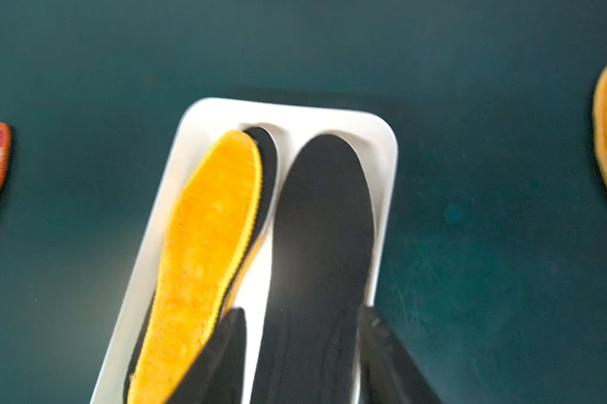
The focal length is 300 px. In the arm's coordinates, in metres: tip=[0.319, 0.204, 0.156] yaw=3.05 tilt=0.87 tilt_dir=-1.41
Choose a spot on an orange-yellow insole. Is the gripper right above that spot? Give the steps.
Orange-yellow insole: pixel (211, 220)
Spot straight below the gripper: (348, 307)
Offset right in the picture ≈ -0.109 m
Offset up in the picture ≈ 0.060 m
Picture right, in the arm's axes = (cos(yaw), sin(yaw)) = (cos(3.05), sin(3.05)) = (-0.996, 0.091)
Picture up, in the arm's axes = (-sin(yaw), cos(yaw)) = (-0.091, -0.996)
Move = offset right × picture right + offset up × picture up = -0.109 × (-0.996, 0.091) + 0.060 × (-0.091, -0.996) = (0.103, -0.070) m
Target = tip + move = (0.319, 0.204) + (0.103, -0.070) = (0.422, 0.134) m
Distance to move = √(0.103² + (-0.070)²) = 0.125 m
Lined up (within 0.02 m)? 0.125 ≥ 0.02, so no
